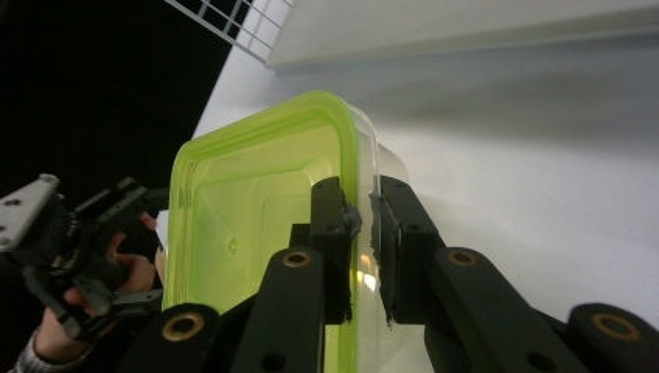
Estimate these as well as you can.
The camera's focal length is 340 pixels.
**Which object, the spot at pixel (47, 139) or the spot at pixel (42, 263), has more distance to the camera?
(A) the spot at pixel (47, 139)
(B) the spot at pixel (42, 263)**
(A) the spot at pixel (47, 139)

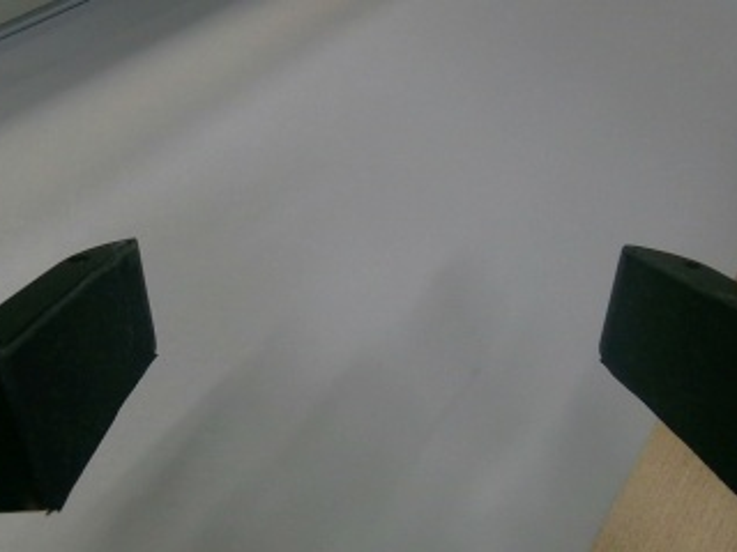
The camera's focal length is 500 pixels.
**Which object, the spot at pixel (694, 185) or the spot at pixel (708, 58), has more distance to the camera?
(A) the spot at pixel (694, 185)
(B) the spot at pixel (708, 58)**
(B) the spot at pixel (708, 58)

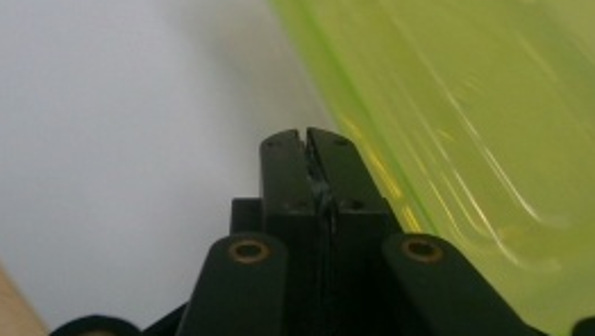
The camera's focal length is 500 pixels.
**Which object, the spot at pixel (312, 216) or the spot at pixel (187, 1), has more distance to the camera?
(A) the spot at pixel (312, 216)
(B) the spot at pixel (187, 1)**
(B) the spot at pixel (187, 1)

